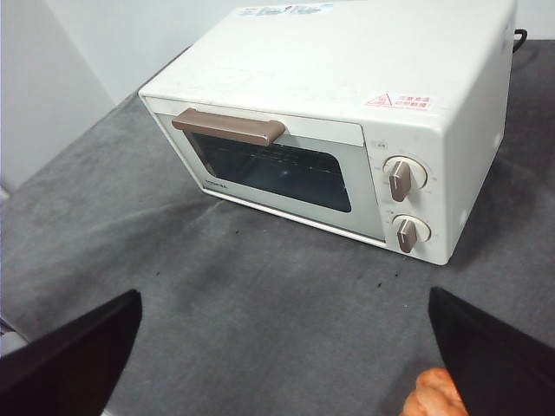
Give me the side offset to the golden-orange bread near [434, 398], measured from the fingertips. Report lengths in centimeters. Right 11.9 cm.
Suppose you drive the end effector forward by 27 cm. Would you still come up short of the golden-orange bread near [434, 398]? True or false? False.
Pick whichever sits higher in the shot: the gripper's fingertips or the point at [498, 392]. The gripper's fingertips.
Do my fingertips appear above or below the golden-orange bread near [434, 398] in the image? Above.
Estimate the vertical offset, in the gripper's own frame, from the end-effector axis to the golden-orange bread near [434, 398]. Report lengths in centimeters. Down 18.3 cm.
